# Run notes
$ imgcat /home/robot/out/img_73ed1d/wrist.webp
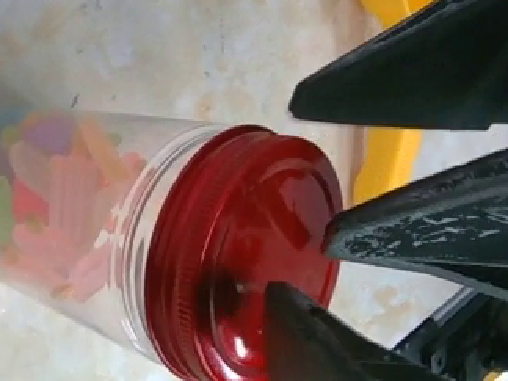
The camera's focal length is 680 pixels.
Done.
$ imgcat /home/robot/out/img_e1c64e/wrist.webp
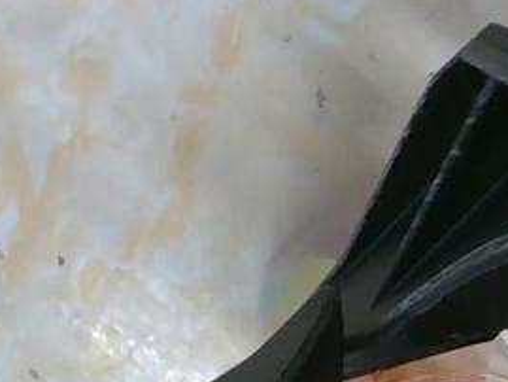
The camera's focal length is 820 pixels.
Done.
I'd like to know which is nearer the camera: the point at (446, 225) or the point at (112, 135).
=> point at (446, 225)
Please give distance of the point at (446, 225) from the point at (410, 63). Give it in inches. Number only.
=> 4.0
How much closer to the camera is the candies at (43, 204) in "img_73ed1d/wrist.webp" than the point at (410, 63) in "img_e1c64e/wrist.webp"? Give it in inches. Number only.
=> 2.6
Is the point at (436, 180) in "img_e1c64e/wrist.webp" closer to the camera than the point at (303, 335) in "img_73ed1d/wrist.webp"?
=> No
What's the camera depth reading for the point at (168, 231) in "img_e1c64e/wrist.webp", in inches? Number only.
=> 10.1
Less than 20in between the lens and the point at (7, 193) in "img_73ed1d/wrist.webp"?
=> Yes
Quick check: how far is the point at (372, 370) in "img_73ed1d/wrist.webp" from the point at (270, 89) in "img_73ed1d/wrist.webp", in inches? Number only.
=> 10.2
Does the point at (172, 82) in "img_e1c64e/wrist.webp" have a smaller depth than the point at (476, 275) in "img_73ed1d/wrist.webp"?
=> No
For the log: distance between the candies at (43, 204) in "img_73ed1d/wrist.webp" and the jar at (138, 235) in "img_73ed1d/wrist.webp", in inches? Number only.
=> 1.6
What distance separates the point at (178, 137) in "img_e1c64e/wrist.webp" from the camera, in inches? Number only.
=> 9.8
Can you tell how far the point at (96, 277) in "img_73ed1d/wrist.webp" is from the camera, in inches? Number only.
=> 6.1
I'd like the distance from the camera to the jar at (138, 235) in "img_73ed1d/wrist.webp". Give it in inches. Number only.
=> 5.8
